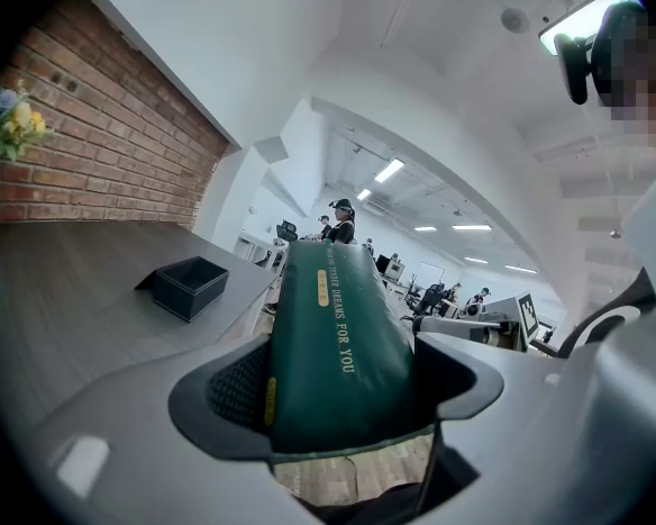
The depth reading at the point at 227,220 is 123.0 cm.
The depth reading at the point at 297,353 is 8.0 cm.
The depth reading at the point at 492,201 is 114.7 cm.
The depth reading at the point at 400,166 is 252.7 cm.
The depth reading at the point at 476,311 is 18.9 cm.
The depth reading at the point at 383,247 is 477.5 cm.
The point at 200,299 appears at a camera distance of 36.9 cm.
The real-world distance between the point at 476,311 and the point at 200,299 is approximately 56.0 cm.
